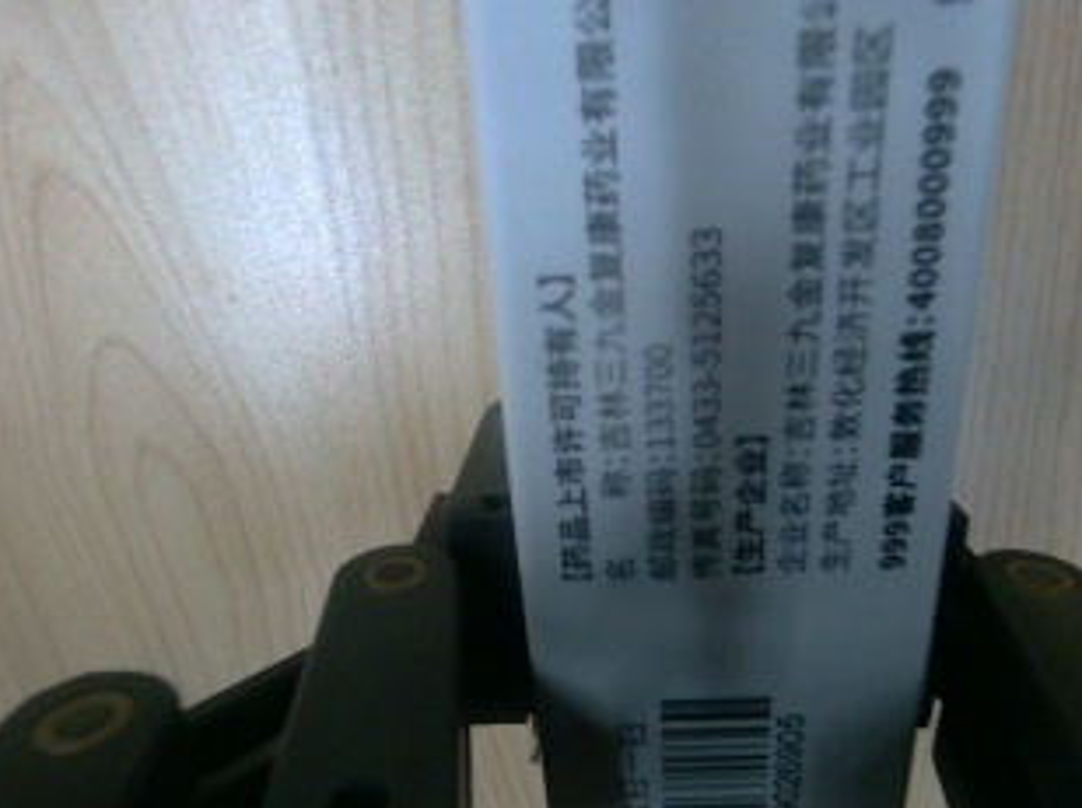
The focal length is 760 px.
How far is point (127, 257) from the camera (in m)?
0.134
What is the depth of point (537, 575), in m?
0.067
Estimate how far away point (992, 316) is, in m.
0.144
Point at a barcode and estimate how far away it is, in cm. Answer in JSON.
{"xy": [716, 729], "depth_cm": 7.3}
